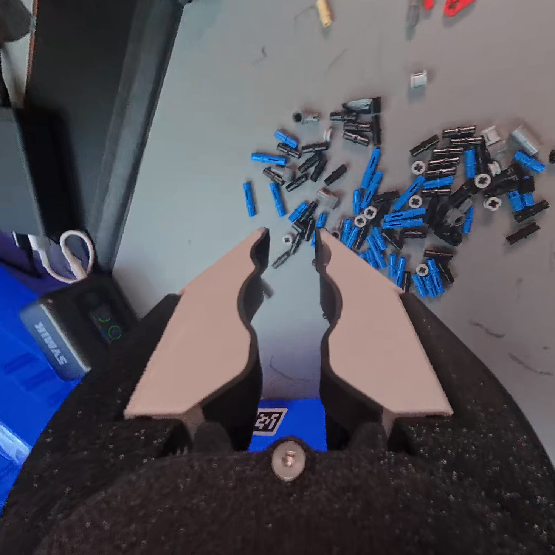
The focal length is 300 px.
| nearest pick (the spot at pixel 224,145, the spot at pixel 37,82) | the spot at pixel 224,145 |
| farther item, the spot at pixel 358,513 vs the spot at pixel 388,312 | the spot at pixel 388,312 |
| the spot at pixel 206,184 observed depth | 23 cm |
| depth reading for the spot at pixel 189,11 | 19 cm |
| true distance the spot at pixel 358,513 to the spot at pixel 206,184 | 22 cm |
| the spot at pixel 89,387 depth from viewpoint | 7 cm |
